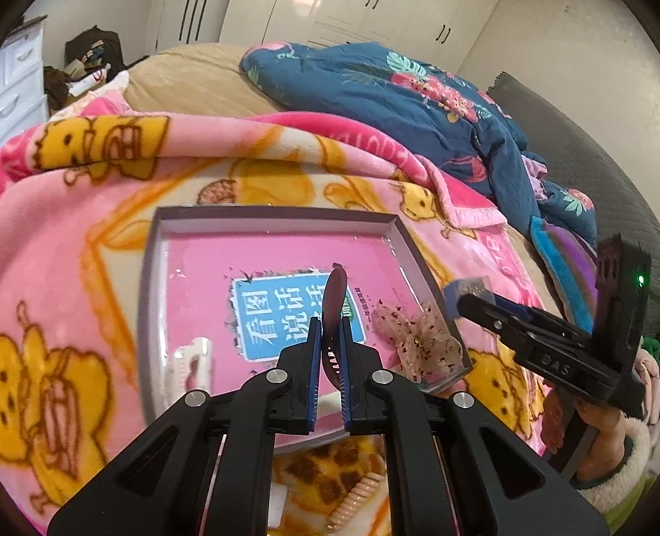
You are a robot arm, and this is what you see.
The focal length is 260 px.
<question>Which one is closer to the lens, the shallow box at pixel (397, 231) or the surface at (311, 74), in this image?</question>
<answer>The shallow box at pixel (397, 231)</answer>
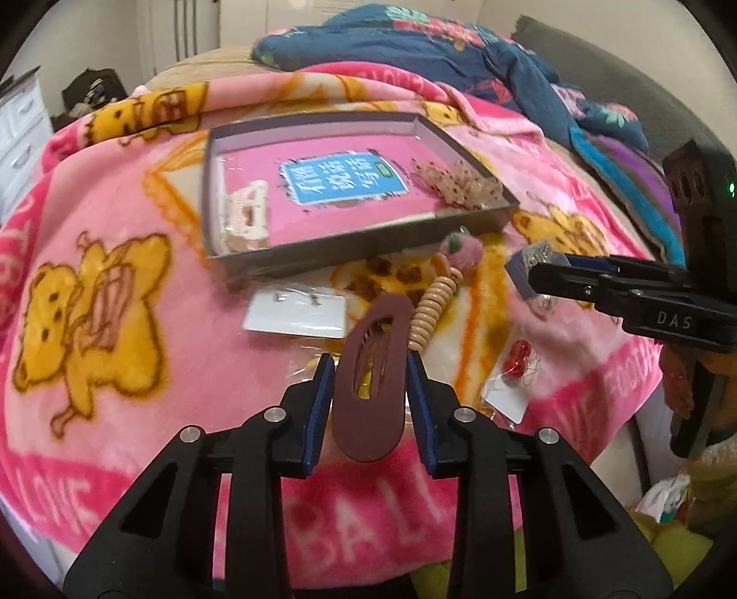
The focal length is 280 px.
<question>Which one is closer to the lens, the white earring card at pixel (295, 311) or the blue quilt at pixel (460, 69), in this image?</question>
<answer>The white earring card</answer>
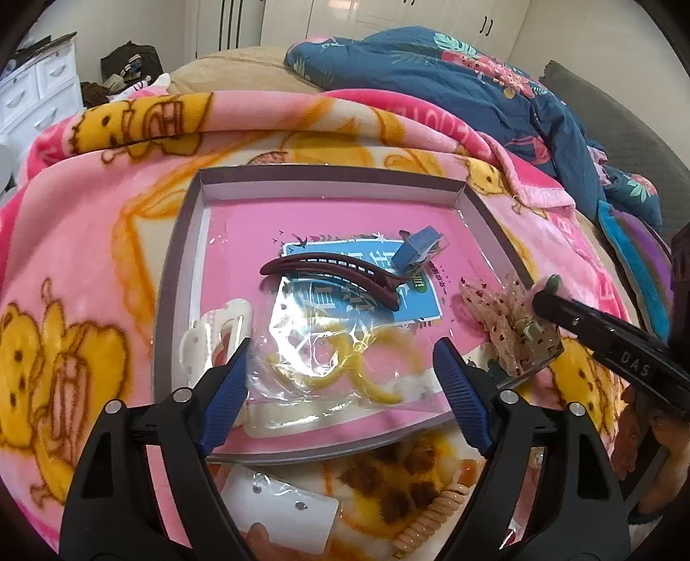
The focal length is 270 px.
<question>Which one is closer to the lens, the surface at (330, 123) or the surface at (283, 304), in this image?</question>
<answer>The surface at (283, 304)</answer>
